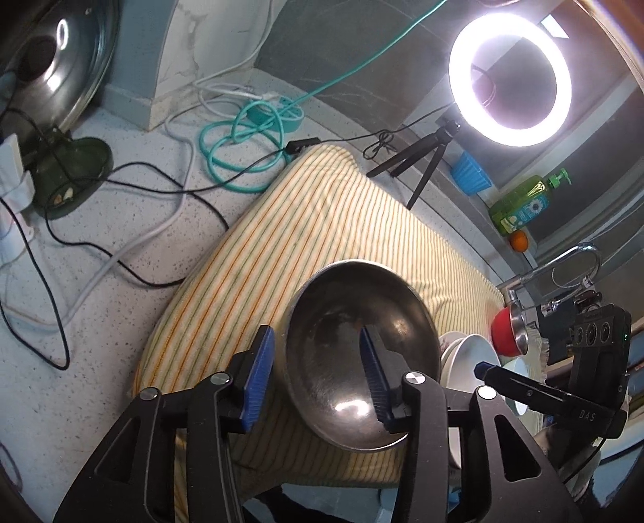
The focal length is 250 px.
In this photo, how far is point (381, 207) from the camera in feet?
1.22

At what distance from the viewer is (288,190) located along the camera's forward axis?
0.28 m

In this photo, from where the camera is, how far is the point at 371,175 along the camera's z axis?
46.3 centimetres

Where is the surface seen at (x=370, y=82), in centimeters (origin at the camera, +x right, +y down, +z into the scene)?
(10.6, -37.4, 39.3)

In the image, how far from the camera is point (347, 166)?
387mm

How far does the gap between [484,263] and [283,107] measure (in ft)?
2.13

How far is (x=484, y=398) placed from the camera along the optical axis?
0.197ft

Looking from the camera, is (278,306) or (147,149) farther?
(147,149)

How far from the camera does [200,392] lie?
0.07 metres

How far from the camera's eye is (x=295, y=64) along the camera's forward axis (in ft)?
1.30

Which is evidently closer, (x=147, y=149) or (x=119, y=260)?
(x=119, y=260)

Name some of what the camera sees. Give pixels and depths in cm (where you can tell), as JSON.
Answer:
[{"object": "red bowl", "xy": [505, 334], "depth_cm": 34.8}, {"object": "white plates", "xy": [463, 358], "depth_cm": 27.1}, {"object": "tripod", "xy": [509, 77]}, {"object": "steel bowl", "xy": [354, 355]}, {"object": "striped yellow cloth", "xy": [322, 225], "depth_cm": 28.9}]

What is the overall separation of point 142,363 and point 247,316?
0.326 ft

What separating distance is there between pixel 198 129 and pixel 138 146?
0.10 metres

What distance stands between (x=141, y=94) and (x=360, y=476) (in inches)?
21.82

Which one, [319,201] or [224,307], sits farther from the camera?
[319,201]

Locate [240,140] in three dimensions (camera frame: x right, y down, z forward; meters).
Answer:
(-0.120, -0.193, 0.331)

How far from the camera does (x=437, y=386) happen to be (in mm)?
69
